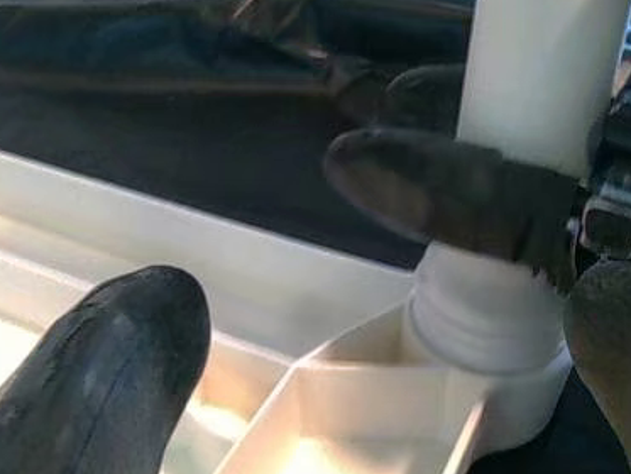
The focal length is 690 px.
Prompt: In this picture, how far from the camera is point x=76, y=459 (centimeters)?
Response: 6.3 cm

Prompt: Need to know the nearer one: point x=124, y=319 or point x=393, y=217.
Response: Point x=124, y=319

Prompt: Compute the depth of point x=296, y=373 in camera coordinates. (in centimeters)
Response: 19.2 cm

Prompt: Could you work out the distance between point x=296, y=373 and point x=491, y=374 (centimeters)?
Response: 5.5 cm

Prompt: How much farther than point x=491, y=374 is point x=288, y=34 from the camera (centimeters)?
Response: 24.6 cm

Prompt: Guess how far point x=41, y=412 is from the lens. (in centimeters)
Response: 6.4 cm

